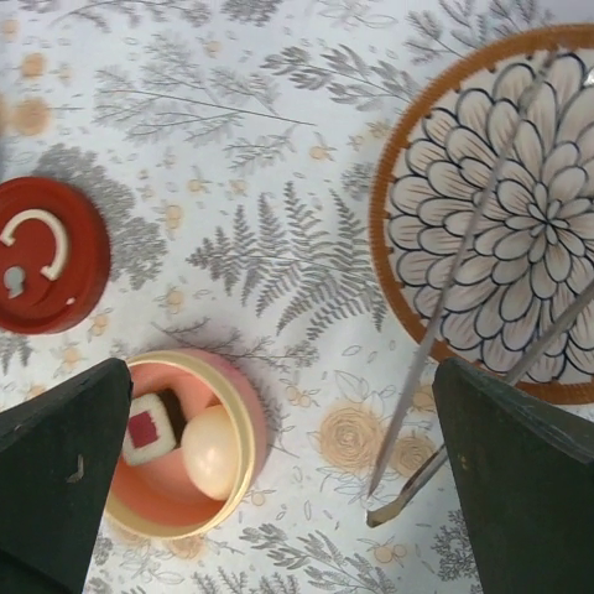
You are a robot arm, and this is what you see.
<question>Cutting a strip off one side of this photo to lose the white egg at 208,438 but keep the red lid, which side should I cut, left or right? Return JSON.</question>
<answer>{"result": "right"}</answer>
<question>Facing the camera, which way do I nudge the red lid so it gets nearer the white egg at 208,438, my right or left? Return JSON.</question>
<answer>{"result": "left"}</answer>
